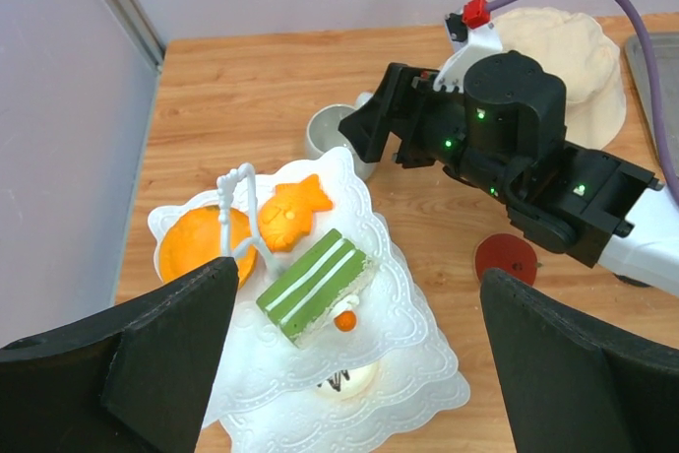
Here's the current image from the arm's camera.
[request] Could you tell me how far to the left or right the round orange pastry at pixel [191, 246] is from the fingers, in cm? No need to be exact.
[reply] 11 centimeters to the left.
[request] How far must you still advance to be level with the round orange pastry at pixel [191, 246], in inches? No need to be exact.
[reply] Looks like 3 inches.
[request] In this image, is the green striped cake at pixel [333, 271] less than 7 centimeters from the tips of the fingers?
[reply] No.
